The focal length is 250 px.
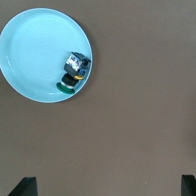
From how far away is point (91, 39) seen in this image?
19.10 inches

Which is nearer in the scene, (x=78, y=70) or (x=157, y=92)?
(x=78, y=70)

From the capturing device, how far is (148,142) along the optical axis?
1.765ft

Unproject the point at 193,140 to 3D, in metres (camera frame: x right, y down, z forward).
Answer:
(0.211, 0.095, 0.525)

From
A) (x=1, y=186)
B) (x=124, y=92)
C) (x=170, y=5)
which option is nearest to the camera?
(x=170, y=5)

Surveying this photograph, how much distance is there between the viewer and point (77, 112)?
0.54 m

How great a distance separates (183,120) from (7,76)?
375 millimetres

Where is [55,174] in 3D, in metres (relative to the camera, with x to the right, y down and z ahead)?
(-0.096, 0.176, 0.587)

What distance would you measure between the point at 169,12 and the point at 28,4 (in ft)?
0.89

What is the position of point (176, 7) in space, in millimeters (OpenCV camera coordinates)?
(151, -174, 447)

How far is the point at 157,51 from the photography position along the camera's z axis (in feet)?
1.56

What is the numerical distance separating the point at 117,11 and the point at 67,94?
0.638 ft

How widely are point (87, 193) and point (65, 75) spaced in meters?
0.29

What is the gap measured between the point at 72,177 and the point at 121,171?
114mm

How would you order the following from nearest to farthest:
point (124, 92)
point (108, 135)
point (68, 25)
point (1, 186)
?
1. point (68, 25)
2. point (124, 92)
3. point (108, 135)
4. point (1, 186)

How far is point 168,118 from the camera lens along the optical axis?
0.52 m

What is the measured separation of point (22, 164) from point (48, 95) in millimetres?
187

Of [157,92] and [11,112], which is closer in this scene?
[157,92]

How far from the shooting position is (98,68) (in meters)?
0.50

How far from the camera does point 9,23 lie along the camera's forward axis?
0.48 m

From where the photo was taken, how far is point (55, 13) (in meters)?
0.47

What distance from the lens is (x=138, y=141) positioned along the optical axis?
54.0 cm

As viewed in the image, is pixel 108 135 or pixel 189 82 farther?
pixel 108 135
